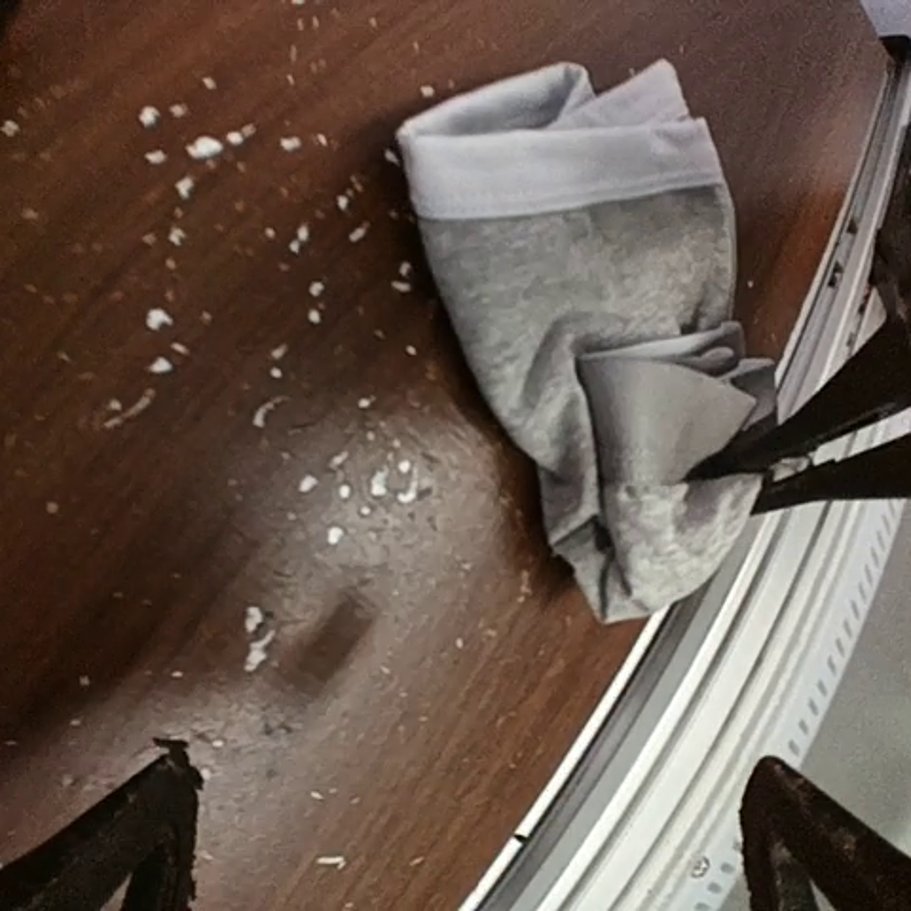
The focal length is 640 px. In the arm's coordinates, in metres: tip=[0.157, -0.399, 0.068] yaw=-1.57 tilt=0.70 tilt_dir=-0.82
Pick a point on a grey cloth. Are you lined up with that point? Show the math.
Grey cloth: at (576, 219)
Spot straight below the gripper: (345, 699)
Gap right in the image ≈ 0.047 m
Gap up in the image ≈ 0.115 m
Image right, in the arm's axes = (cos(yaw), sin(yaw)) = (cos(-1.57), sin(-1.57)) = (0.001, -1.000)
Image up, in the arm's axes = (-sin(yaw), cos(yaw)) = (1.000, 0.001)
Move = gap right · image right + gap up · image up = 0.047 · (0.001, -1.000) + 0.115 · (1.000, 0.001) = (0.115, -0.047) m
New position = tip + move = (0.157, -0.399) + (0.115, -0.047) = (0.272, -0.446) m
Distance to move = √(0.115² + (-0.047)²) = 0.124 m
Lined up (within 0.02 m)? 0.124 ≥ 0.02, so no
